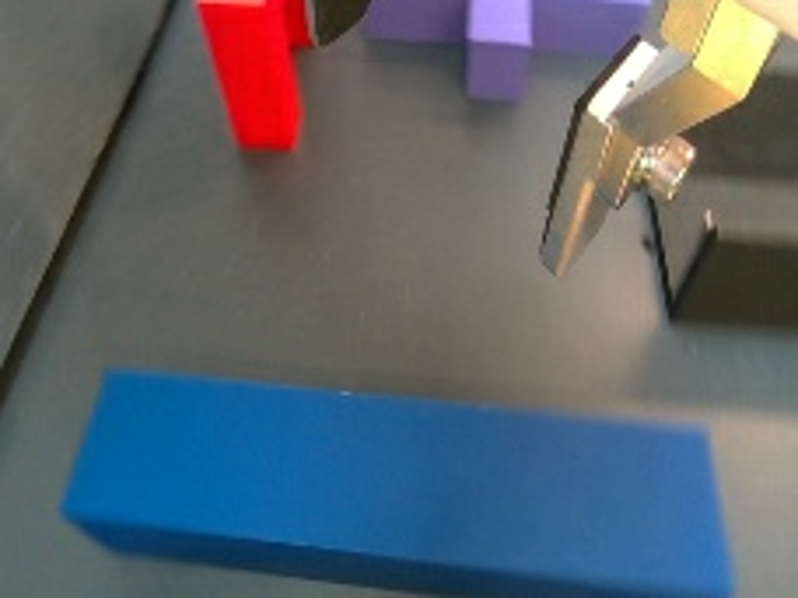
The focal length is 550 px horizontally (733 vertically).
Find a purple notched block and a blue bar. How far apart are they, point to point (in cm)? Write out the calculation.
Purple notched block: pixel (495, 5), depth ≈ 28.5 cm
Blue bar: pixel (302, 484), depth ≈ 16.8 cm
Difference across the image ≈ 16.5 cm
Depth difference = 28.5 - 16.8 = 11.7 cm
Distance = √(difference across the image² + depth difference²) = √(16.5² + 11.7²) = 20.2 cm
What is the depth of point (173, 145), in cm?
28.8
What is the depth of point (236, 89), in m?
0.262
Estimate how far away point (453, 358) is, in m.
0.226
